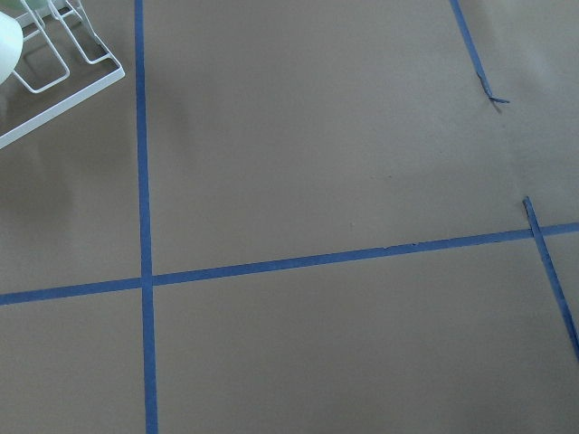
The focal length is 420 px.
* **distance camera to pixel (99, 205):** 42 cm.
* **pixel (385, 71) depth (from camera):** 50 cm.
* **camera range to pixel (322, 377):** 38 cm.
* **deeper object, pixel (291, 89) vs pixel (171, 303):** Pixel (291, 89).
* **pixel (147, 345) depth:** 38 cm.
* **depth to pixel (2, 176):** 42 cm.
